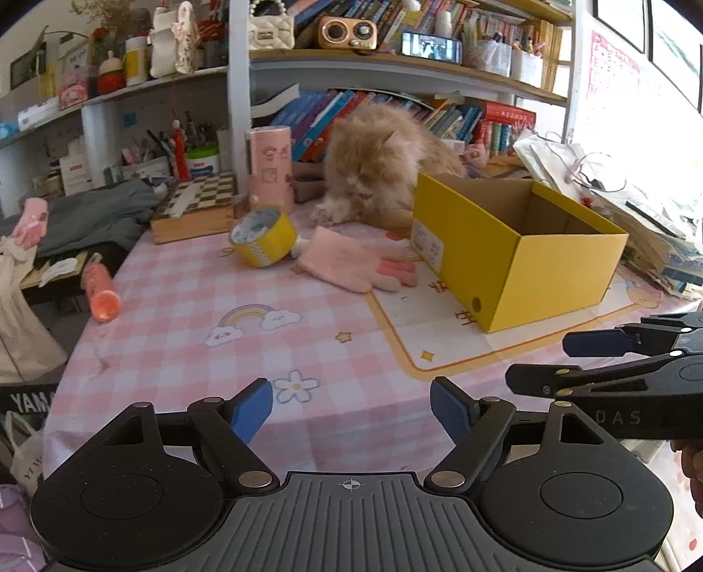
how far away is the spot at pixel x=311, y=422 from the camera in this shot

About 24.9 centimeters.

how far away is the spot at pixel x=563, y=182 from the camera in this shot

About 63.6 centimeters.

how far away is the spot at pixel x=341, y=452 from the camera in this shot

About 28.4 centimeters.

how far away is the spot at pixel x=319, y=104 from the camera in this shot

About 68.3 centimeters.

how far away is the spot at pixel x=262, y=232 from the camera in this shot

About 39.6 centimeters.

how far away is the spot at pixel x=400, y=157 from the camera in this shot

About 49.4 centimeters.

